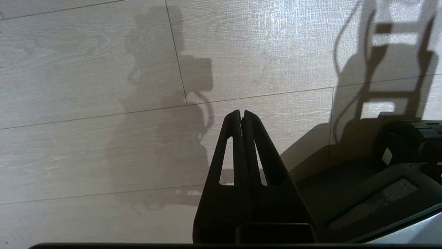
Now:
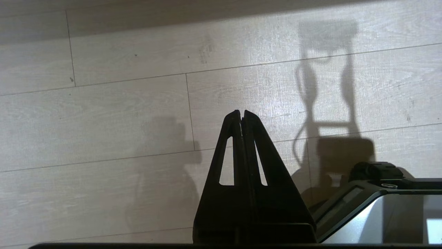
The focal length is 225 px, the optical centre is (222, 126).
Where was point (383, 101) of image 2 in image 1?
out of view
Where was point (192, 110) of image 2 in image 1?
[179, 52]
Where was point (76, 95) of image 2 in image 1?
[11, 33]
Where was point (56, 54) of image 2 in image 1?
out of view
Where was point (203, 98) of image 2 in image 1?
[194, 34]
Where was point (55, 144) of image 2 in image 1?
[8, 101]
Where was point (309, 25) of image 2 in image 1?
out of view
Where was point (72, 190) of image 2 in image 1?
[49, 152]
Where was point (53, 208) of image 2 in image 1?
[34, 170]
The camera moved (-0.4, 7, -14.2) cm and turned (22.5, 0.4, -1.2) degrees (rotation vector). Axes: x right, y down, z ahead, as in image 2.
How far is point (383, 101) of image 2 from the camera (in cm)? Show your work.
In image 1: out of view, so can't triangulate
Depth ≈ 55.9 cm
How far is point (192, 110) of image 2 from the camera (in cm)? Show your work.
In image 1: (179, 52)
Lens distortion: small
Without the rotation = (179, 52) rotated by (-22.5, -0.4, 1.2) degrees = (180, 142)
Parallax in y = 142 − 110 = 32 px
Pixels from centre = 142 − 126 = 16 px
Depth = (focal length × move down − pixels from centre × move ahead) / parallax = (225 × 7 − 16 × (-14.2)) / 32 = (1575 − (-227.2)) / 32 = 1802.2 / 32 = 56.3 cm
